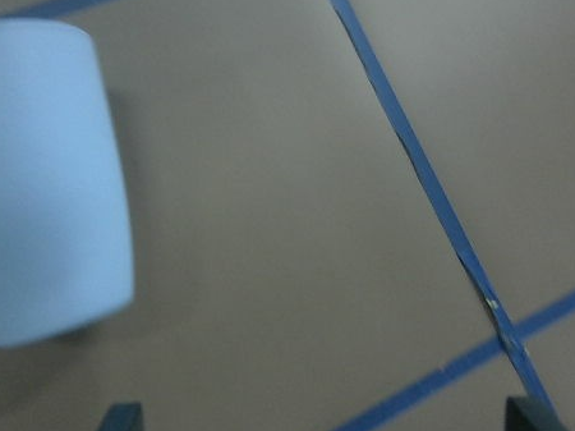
| the surface at (538,269)/the surface at (155,395) farther from lens | The surface at (538,269) |
| the surface at (372,9) / the surface at (556,46) distance | 11.8 cm |
| lens-to-surface at (521,137) distance | 33.5 cm |
| far object the surface at (217,42) vs the surface at (556,46) | The surface at (556,46) |
